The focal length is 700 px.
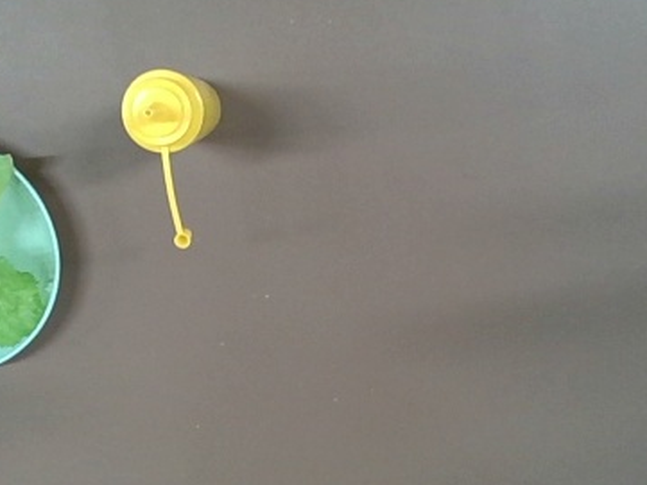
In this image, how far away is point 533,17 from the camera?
1.761 feet

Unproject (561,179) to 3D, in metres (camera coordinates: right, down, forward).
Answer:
(0.188, -0.049, 0.564)

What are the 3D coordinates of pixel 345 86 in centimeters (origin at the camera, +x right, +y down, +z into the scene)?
(1.6, -12.0, 53.9)

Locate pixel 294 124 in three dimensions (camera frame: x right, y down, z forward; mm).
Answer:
(-23, -92, 543)

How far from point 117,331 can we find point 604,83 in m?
0.437

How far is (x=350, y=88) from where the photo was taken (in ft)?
1.770

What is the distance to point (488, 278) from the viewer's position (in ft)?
1.896

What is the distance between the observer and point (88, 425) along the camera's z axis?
58.6cm

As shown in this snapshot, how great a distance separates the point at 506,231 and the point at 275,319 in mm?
201

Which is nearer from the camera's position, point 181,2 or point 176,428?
point 181,2

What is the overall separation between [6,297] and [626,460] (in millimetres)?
547

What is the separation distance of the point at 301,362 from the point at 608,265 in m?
0.264

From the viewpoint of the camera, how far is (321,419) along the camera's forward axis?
1.955 feet

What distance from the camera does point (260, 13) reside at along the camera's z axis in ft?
1.718

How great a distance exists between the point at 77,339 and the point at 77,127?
17.5 centimetres

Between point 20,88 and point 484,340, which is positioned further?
point 484,340

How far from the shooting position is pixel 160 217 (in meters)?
0.552

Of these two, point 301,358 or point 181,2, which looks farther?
point 301,358

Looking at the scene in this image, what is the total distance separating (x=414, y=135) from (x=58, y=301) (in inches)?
12.59

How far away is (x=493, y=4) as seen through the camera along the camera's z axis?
1.749 ft

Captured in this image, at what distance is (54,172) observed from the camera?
1.769ft
